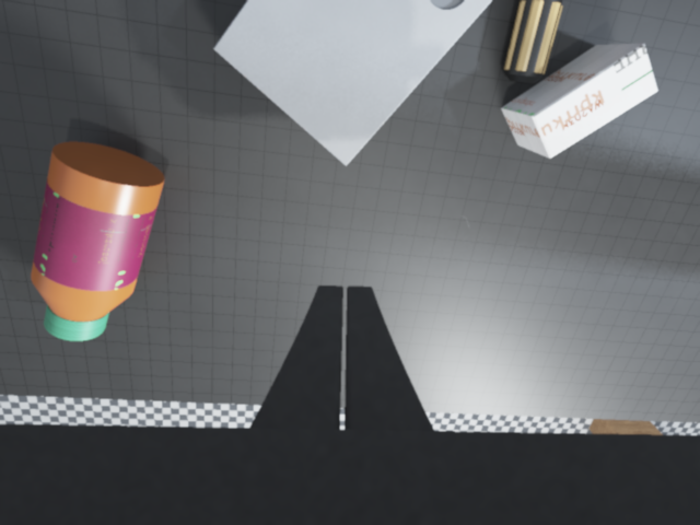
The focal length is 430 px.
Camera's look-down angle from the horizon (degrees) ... 64
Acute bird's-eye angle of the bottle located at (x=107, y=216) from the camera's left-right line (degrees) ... 66
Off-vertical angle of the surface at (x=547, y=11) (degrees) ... 81
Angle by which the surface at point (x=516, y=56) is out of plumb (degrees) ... 23
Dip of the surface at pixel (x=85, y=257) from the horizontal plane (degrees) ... 13
